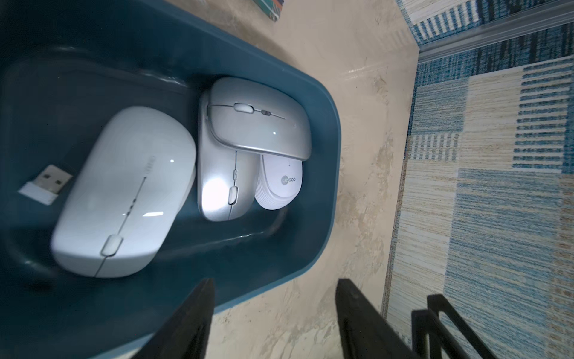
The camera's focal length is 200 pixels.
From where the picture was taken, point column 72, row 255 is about 4 inches away.
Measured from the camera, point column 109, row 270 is 5 inches away.
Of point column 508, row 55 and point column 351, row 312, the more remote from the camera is point column 508, row 55.
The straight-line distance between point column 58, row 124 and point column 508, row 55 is 30 inches.
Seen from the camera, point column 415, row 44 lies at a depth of 20 inches.
